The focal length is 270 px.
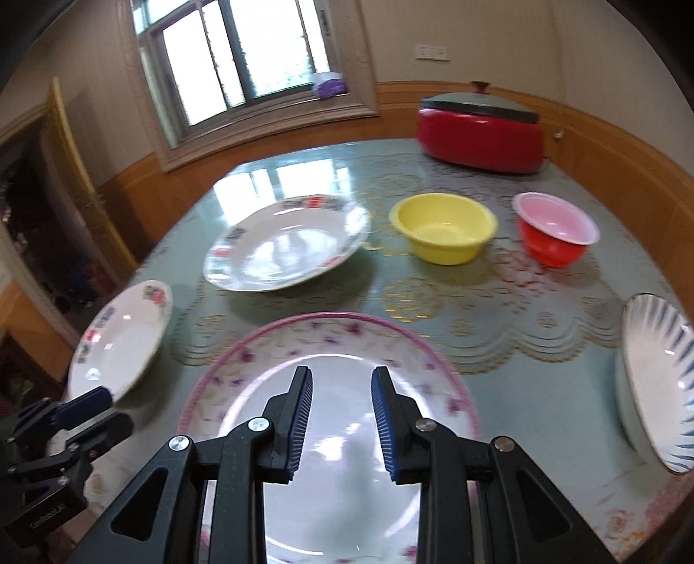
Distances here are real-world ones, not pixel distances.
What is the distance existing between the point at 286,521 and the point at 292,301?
0.685ft

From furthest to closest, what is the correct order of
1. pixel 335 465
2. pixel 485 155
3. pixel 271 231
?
pixel 485 155
pixel 271 231
pixel 335 465

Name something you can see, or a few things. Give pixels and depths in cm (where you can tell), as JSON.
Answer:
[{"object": "blue-striped bowl", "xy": [655, 382]}, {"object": "yellow bowl", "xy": [443, 227], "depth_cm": 31.3}, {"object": "red lidded pot", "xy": [482, 134], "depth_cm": 39.3}, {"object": "red bowl", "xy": [554, 230]}]

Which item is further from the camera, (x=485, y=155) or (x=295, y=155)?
(x=295, y=155)

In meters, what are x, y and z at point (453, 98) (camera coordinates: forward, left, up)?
(0.405, -0.237, 0.432)

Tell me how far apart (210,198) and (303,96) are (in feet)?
3.198

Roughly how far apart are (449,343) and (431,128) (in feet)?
1.607

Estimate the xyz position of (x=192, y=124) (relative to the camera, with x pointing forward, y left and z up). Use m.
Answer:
(1.263, 0.987, 1.175)

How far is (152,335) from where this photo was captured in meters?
0.263

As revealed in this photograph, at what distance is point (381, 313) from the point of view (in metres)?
0.247

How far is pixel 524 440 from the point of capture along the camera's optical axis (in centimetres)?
14.0

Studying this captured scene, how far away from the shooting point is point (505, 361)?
0.616ft

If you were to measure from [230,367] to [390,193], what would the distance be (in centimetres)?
36.6

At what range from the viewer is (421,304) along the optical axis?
0.805ft

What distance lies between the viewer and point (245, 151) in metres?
1.282

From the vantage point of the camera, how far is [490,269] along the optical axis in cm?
26.2

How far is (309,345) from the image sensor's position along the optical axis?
0.215 meters

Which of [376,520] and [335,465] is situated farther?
[335,465]
